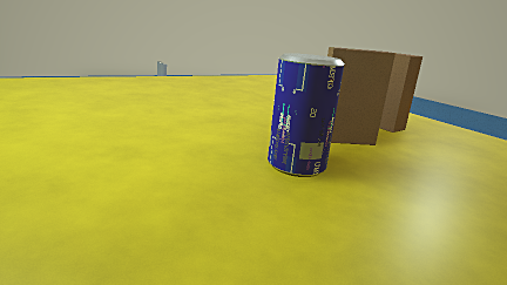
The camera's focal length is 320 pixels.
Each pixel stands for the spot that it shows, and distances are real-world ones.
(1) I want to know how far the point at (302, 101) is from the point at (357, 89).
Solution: 0.151 m
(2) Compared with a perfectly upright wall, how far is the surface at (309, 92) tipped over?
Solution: 0°
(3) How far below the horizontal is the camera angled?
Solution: 20°
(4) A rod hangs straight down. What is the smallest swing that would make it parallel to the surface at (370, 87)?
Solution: 0°
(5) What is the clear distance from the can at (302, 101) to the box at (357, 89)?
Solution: 0.062 m
